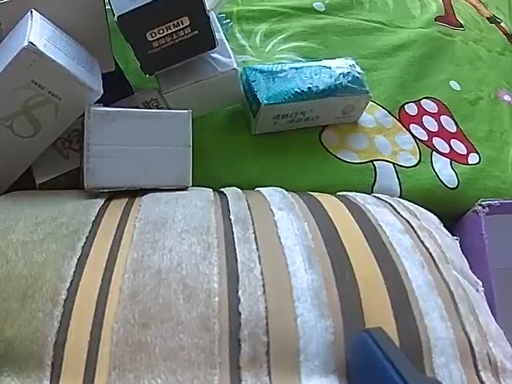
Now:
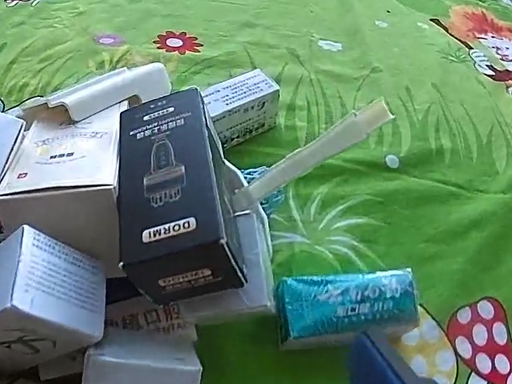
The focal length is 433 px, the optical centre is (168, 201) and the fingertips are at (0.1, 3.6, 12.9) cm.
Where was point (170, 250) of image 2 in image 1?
out of view
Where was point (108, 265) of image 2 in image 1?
[97, 53]
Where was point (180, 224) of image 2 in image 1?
out of view
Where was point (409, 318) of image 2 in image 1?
[361, 90]
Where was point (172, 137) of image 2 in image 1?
out of view
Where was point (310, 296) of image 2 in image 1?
[271, 74]
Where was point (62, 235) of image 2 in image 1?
[59, 25]
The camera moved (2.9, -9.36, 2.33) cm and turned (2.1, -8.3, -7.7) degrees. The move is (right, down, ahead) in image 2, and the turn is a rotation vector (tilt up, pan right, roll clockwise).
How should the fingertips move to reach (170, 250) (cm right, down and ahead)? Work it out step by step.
Same point in image 1: out of view, so can't triangulate
Depth by eye ~ 14.6 cm
Right of the camera = (x - centre x) * depth / focal length = (170 - 168) * 14.6 / 433 = 0.1 cm
Down from the camera = (y - centre y) * depth / focal length = (250 - 201) * 14.6 / 433 = 1.7 cm
From the fingertips = (right, down, depth) - fingertips = (0.1, 1.7, 14.6) - (0.1, 3.6, 12.9) = (0.0, -1.9, 1.7) cm
If I closed now, would that point be between the fingertips? no
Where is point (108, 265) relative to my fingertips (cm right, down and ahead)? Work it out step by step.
Same point in image 1: (97, 53)
Lens distortion: small
Corrected for the turn = (97, 53) rotated by (-2.1, 8.3, 7.7) degrees = (180, 68)
Shift in y = 68 - 265 = -197 px
Pixels from centre = 68 - 201 = -133 px
Depth = (focal length * move down - pixels from centre * move ahead) / shift = (433 * (-9.36) - (-133) * 2.33) / (-197) = (-4052.88 - (-309.89)) / (-197) = -3742.99 / (-197) = 19.0 cm
Right of the camera = (x - centre x) * depth / focal length = (108 - 168) * 19.0 / 433 = -2.6 cm
Down from the camera = (y - centre y) * depth / focal length = (265 - 201) * 19.0 / 433 = 2.8 cm
From the fingertips = (right, down, depth) - fingertips = (-2.6, 2.8, 19.0) - (0.1, 3.6, 12.9) = (-2.7, -0.8, 6.1) cm
If I closed now, would that point be between the fingertips? no
